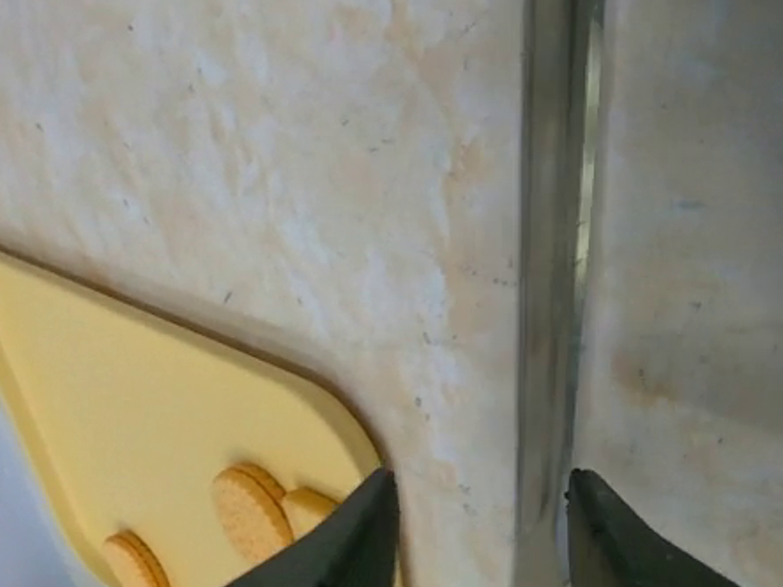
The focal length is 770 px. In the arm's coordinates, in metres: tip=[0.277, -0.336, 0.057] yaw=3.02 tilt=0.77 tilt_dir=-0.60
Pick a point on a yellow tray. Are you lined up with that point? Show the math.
Yellow tray: at (110, 391)
Where the gripper would land if lowered vertically: (591, 410)
Error right in the picture ≈ -0.248 m
Error up in the picture ≈ -0.090 m (measured parallel to the ground, though from here the point appears above the landing spot)
Picture right, in the arm's axes = (cos(yaw), sin(yaw)) = (cos(3.02), sin(3.02)) = (-0.993, 0.121)
Picture up, in the arm's axes = (-sin(yaw), cos(yaw)) = (-0.121, -0.993)
Move = error right × picture right + error up × picture up = -0.248 × (-0.993, 0.121) + (-0.090) × (-0.121, -0.993) = (0.257, 0.059) m
Goal = tip + move = (0.277, -0.336) + (0.257, 0.059) = (0.534, -0.277) m
Length of the move = √(0.257² + 0.059²) = 0.264 m
Lined up (within 0.02 m)? 0.264 ≥ 0.02, so no
